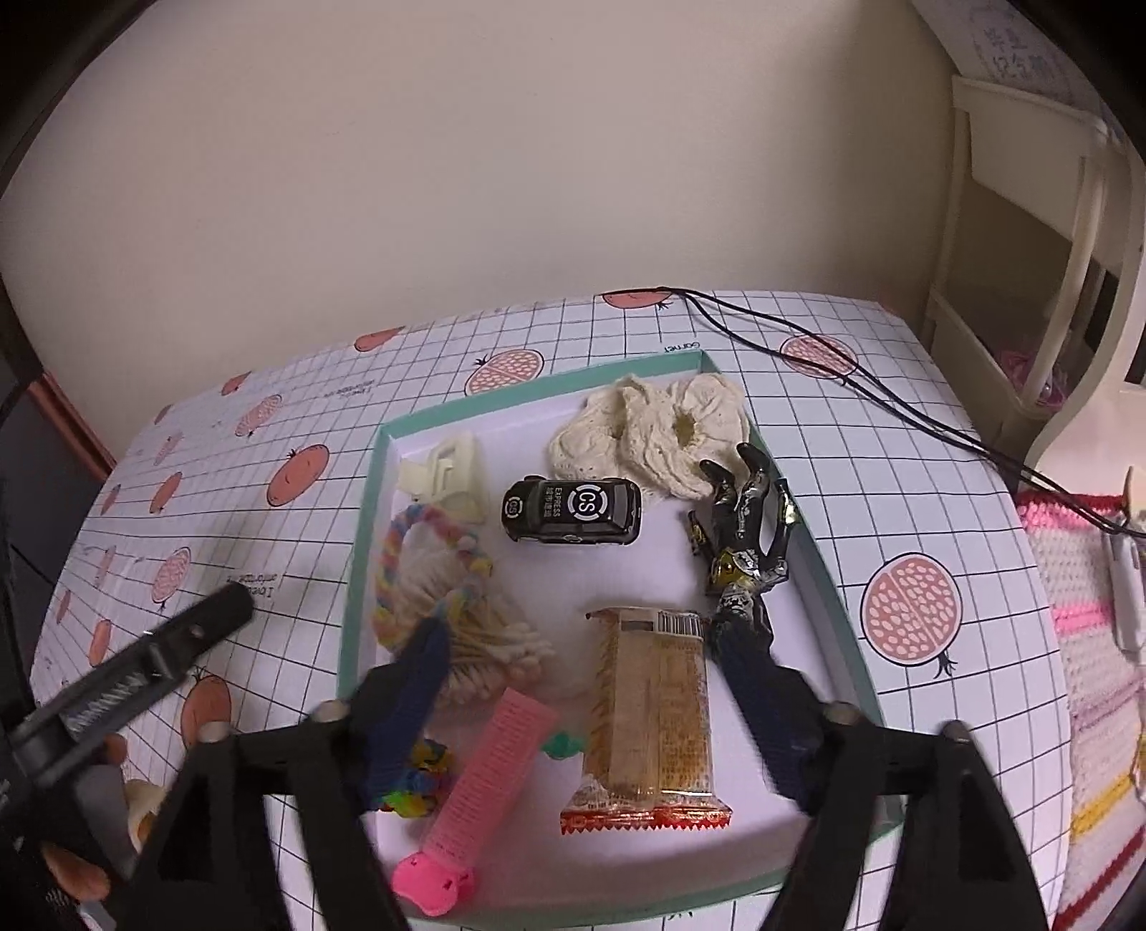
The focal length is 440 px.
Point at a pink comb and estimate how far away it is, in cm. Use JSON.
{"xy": [478, 799], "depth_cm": 14.0}
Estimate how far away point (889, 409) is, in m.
0.256
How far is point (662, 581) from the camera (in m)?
0.215
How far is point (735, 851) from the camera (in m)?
0.133
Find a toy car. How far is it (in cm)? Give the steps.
Pixel: (571, 509)
Endpoints: (501, 509), (641, 512)
Span in the image = sqrt((641 - 501)^2 + (512 - 509)^2) = 140 px
Actual span: about 7.3 cm
Distance from the camera = focal length * actual span / span in the image = 440 * 7.3 / 140 = 22.9 cm
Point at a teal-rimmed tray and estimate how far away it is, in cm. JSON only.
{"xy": [362, 538], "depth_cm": 23.4}
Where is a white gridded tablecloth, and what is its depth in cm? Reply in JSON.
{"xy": [932, 502], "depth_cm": 21.1}
